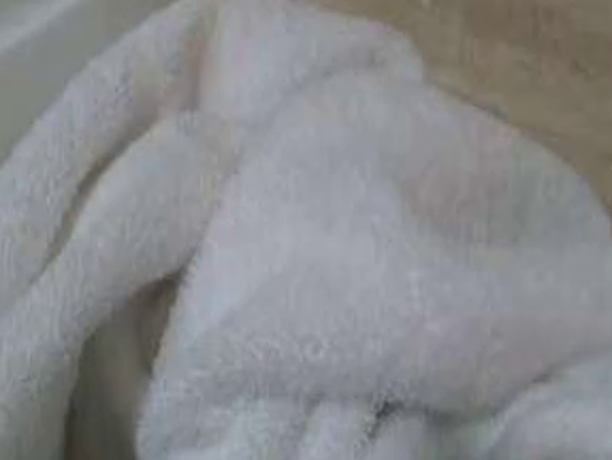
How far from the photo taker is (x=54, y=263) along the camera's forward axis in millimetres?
174

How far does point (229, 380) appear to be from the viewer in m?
0.167

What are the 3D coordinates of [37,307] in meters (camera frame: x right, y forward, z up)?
(-0.066, 0.166, -0.014)

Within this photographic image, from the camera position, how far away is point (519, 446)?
0.578ft

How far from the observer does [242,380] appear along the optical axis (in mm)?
167

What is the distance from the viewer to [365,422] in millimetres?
174

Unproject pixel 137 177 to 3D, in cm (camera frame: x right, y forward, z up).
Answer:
(-4.5, 18.4, 1.0)

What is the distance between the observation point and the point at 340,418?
0.566 feet

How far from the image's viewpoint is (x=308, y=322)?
0.166 metres

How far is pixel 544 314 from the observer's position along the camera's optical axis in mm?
175

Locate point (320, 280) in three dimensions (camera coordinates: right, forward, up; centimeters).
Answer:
(0.3, 16.6, -0.9)

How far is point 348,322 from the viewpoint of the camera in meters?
0.166
